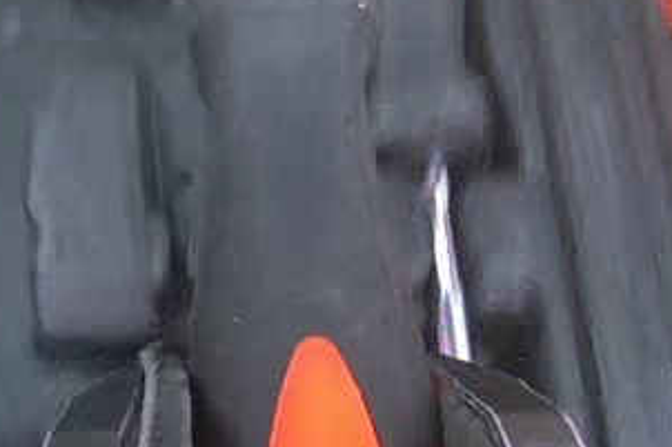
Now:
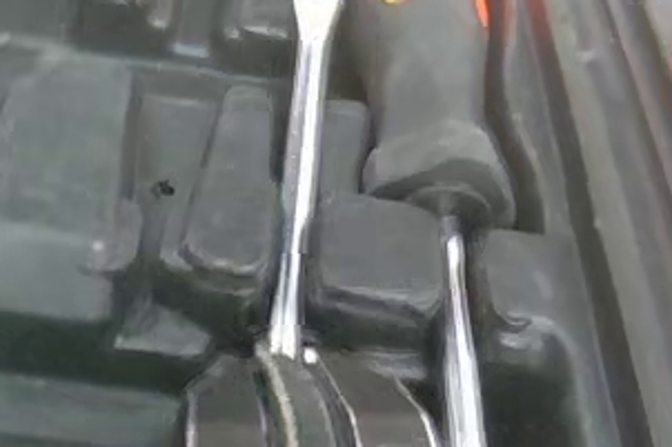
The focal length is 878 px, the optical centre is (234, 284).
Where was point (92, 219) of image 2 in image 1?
[126, 245]
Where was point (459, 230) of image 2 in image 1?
[447, 177]
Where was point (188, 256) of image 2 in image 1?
hidden
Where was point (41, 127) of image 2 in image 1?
[67, 161]
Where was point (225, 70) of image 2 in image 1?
hidden
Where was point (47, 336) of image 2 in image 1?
[112, 351]
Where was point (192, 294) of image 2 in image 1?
hidden
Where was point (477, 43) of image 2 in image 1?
out of view
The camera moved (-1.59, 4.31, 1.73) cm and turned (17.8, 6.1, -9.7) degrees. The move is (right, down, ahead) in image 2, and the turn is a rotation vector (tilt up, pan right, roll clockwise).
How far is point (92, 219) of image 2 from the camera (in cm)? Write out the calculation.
Match in image 1: (126, 245)
Lens distortion: small
Without the rotation = (126, 245) rotated by (-17.8, -6.1, 9.7) degrees = (9, 497)
Shift in y = 497 - 219 = 278 px
Pixels from centre = 497 - 284 = 213 px
Depth = (focal length * move down - pixels from centre * move ahead) / shift = (878 * 4.31 - 213 * 1.73) / 278 = (3784.18 - 368.49) / 278 = 3415.69 / 278 = 12.3 cm
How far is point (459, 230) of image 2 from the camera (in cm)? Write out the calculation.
Match in image 1: (447, 177)
Lens distortion: small
Without the rotation = (447, 177) rotated by (-17.8, -6.1, 9.7) degrees = (344, 480)
Shift in y = 480 - 230 = 250 px
Pixels from centre = 480 - 284 = 196 px
Depth = (focal length * move down - pixels from centre * move ahead) / shift = (878 * 4.31 - 196 * 1.73) / 250 = (3784.18 - 339.08) / 250 = 3445.1 / 250 = 13.8 cm
